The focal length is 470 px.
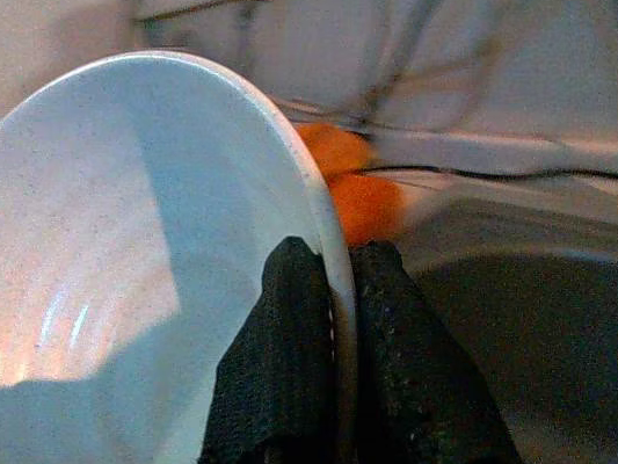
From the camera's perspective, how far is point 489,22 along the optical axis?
1.182ft

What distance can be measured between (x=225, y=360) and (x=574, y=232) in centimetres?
31.6

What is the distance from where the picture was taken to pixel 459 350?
66 millimetres

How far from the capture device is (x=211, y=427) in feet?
0.20

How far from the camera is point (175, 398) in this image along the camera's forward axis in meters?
0.14

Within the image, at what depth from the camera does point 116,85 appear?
13.1cm

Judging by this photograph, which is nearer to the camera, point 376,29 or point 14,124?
point 14,124

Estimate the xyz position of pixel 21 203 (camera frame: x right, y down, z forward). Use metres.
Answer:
(-0.099, -0.010, 0.158)

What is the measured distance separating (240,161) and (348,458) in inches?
3.12

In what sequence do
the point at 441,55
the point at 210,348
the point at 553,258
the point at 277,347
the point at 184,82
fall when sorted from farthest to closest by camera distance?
the point at 441,55, the point at 553,258, the point at 210,348, the point at 184,82, the point at 277,347

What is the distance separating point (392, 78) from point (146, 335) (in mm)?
370

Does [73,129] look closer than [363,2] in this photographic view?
Yes

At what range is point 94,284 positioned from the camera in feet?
0.53

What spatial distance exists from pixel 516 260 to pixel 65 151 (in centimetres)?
27.9

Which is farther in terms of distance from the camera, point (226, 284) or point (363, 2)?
point (363, 2)

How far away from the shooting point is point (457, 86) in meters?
0.41

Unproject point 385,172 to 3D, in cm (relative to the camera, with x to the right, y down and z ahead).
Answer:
(7.6, -6.0, 46.0)

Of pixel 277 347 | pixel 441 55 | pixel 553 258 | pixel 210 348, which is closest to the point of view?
pixel 277 347

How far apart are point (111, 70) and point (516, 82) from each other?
1.118ft

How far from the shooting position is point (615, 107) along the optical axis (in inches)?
13.09

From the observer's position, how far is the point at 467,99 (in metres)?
0.41

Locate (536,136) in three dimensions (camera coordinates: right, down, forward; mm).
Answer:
(190, -80, 386)

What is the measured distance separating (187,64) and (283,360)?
0.08 metres
